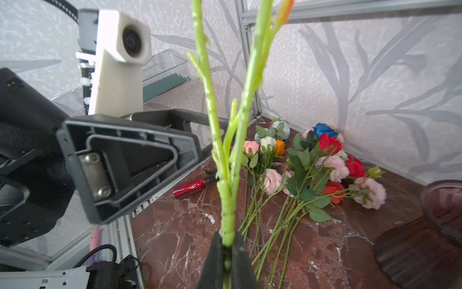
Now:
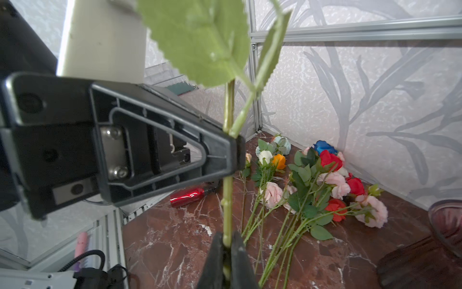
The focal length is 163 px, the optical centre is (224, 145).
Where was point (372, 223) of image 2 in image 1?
[369, 205]
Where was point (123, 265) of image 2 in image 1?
[135, 255]
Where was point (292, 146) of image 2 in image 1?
[291, 130]
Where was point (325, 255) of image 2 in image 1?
[324, 236]
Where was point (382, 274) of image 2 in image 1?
[379, 251]
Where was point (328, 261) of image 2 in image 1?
[327, 241]
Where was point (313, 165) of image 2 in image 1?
[312, 149]
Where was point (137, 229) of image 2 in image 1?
[145, 222]
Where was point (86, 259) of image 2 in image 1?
[100, 252]
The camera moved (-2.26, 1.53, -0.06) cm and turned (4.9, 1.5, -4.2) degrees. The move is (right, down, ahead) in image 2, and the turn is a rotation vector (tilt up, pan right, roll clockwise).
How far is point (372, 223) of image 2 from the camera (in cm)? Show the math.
In image 1: (369, 205)
Lens distortion: small, but non-square pixels can throw off triangulation
Depth ≈ 39.9 cm
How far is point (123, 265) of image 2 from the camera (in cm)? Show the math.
In image 1: (135, 255)
Lens distortion: small, but non-square pixels can throw off triangulation
Depth ≈ 47.1 cm
